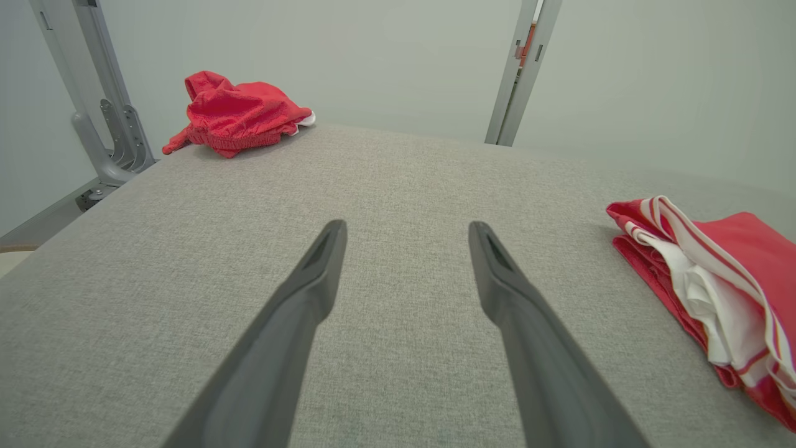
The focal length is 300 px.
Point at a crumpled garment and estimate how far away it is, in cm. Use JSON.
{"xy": [240, 115], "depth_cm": 35.4}
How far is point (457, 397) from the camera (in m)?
0.179
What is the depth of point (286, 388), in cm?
6.3
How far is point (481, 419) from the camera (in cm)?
17.2
